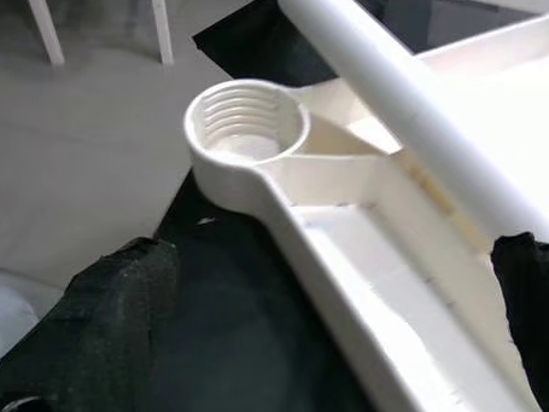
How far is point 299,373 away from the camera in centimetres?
19.9

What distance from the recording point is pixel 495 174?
0.17m

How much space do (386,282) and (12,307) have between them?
0.23 m

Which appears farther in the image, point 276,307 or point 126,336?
point 276,307

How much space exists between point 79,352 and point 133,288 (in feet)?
0.06

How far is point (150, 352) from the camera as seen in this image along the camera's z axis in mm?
89

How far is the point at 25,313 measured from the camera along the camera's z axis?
0.983 feet

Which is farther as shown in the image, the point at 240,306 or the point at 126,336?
the point at 240,306

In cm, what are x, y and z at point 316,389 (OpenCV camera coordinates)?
(1.7, 7.4, 19.6)

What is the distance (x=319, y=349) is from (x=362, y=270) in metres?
0.04

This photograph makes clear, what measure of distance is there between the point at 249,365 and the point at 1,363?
14.5 centimetres

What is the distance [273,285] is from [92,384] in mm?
156

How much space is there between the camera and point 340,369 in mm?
198

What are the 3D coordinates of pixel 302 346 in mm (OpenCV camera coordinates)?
(12, 59, 205)

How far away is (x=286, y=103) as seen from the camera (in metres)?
0.25

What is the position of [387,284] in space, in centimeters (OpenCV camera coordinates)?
(5.2, 3.6, 22.4)

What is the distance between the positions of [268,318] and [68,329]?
14.9 centimetres

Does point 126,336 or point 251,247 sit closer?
point 126,336

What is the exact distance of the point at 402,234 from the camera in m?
0.24

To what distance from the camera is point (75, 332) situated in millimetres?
67

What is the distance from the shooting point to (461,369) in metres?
0.20
